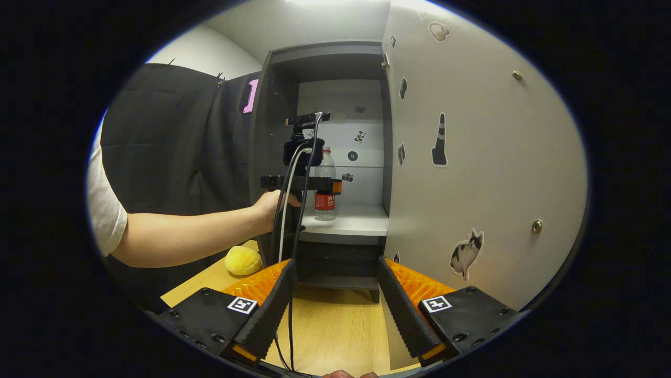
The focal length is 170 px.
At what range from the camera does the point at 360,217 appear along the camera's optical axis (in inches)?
18.33

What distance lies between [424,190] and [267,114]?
44.6cm

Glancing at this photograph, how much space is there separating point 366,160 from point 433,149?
0.47m

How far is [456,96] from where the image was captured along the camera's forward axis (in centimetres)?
9.6

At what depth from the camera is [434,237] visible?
156 millimetres

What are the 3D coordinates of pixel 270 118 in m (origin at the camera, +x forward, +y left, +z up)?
(0.422, 0.194, 0.249)

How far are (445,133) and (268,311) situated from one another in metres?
0.21

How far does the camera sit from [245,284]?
9.0 cm

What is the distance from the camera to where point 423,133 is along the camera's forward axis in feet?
0.60

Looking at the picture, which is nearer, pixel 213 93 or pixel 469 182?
pixel 469 182

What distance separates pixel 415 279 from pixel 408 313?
1.56 inches

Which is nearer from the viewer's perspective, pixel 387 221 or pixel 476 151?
pixel 476 151

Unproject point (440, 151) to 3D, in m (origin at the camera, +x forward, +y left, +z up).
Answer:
(0.147, -0.109, 0.049)

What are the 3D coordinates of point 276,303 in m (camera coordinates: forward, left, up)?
(0.082, 0.039, -0.081)

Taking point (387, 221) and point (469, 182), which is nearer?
point (469, 182)

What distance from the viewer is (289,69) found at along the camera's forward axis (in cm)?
41.3

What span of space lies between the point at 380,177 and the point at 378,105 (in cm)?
33.5

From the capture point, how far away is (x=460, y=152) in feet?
0.37

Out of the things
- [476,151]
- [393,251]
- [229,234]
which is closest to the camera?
[476,151]

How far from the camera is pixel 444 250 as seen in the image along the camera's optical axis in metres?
0.13

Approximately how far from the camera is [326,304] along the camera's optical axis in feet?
1.47

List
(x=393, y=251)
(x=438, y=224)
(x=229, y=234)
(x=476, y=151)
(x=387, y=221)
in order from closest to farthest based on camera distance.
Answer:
(x=476, y=151) < (x=438, y=224) < (x=229, y=234) < (x=393, y=251) < (x=387, y=221)

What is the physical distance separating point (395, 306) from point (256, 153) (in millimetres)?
429
